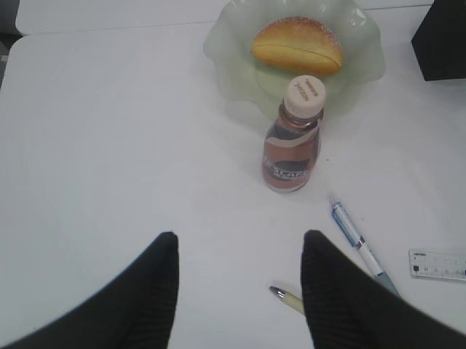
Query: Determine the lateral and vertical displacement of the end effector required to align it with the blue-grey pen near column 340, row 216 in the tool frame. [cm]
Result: The alignment correction needed for the blue-grey pen near column 340, row 216 in the gripper's own frame is 11.3 centimeters right and 12.3 centimeters down.
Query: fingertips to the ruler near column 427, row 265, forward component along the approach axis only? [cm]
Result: To be level with the ruler near column 427, row 265, the gripper must still advance 21.5 centimeters.
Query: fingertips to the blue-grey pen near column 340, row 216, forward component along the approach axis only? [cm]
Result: To be level with the blue-grey pen near column 340, row 216, the gripper must still advance 24.5 centimeters.
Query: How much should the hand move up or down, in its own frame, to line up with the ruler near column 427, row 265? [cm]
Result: In the gripper's frame, the ruler near column 427, row 265 sits relative to its pointing line, up or down, at 16.4 centimeters down.
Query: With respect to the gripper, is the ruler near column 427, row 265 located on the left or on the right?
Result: To grasp the ruler near column 427, row 265, the jaws have to slide right.
